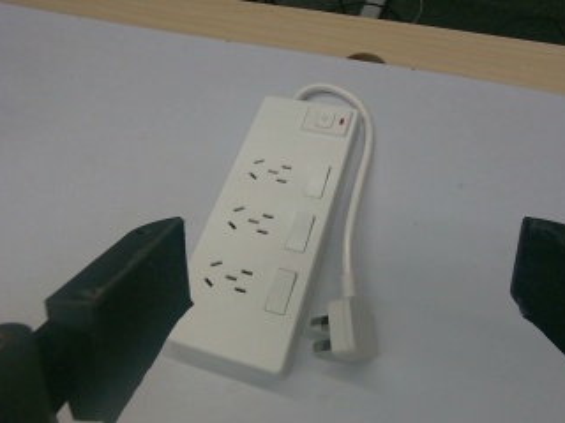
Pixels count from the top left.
<question>Give your best guess for how wide the power strip is. Answer in mm. Leave out the unit.</question>
<answer>84</answer>
<question>Give the depth of the power strip relative to the camera. Answer in mm. Leave out the unit.</question>
<answer>270</answer>
<question>How far away from the viewer does the white plug sit? Answer in mm. Leave out the unit.</question>
<answer>225</answer>
